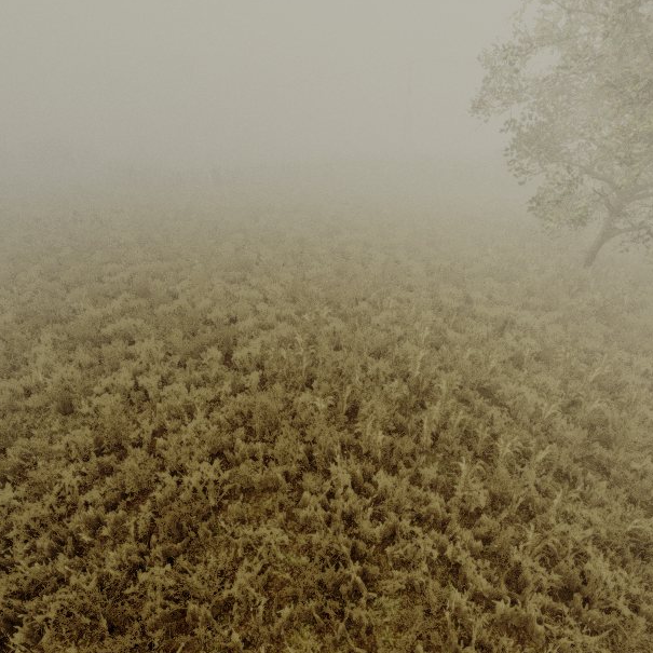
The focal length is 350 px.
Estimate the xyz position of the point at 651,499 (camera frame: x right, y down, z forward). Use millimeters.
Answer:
(4631, 2459, 4849)

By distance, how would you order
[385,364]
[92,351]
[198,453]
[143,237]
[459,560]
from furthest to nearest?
[143,237], [92,351], [385,364], [198,453], [459,560]

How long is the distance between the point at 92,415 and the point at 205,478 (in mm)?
3166

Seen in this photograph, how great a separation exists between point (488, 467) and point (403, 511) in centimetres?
141

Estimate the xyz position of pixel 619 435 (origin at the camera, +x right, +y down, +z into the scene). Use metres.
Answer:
(4.67, 1.74, 5.46)

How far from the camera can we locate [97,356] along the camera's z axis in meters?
7.97

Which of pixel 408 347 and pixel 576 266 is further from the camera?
pixel 576 266

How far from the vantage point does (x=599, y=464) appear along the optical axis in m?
5.46

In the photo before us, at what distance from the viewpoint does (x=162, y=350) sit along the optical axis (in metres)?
8.07

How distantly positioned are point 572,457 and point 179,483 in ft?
20.1

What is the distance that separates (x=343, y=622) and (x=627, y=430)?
5129 mm

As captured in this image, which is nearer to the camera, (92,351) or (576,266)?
(92,351)

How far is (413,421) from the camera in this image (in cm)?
592

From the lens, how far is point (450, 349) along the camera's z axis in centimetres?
786

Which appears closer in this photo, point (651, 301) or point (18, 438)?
point (18, 438)

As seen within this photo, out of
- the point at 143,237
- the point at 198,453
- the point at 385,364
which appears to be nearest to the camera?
the point at 198,453

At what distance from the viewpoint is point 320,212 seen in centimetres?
1974

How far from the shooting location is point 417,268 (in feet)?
38.3

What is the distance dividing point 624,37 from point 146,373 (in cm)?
1282

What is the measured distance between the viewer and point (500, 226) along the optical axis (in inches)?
675

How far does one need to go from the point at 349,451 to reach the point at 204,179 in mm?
32657

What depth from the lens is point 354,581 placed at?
13.0 ft
